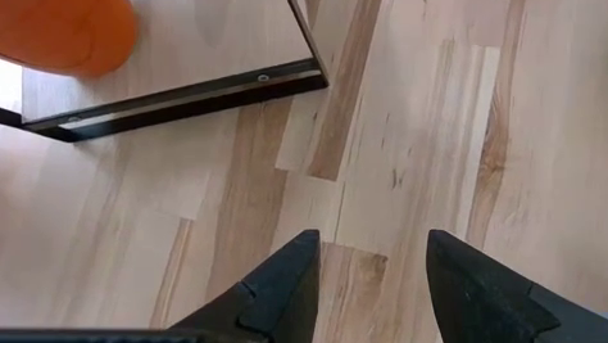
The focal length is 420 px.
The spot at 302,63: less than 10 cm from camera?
no
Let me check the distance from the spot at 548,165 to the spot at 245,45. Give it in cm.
20.4 cm
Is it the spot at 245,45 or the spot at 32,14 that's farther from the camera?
the spot at 245,45
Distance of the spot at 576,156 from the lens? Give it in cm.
24.6 cm
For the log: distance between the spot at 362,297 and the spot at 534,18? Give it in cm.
21.9 cm
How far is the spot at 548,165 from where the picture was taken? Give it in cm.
24.9 cm
